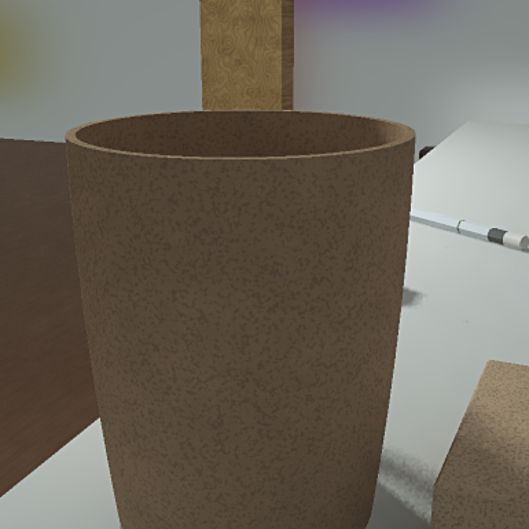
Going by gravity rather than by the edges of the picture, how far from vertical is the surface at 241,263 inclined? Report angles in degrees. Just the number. 2
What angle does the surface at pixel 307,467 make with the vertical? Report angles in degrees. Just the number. 4
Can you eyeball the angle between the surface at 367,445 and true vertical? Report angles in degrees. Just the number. 5
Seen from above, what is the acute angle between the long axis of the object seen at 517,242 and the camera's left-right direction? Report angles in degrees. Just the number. 54
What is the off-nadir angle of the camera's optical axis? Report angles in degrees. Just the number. 72
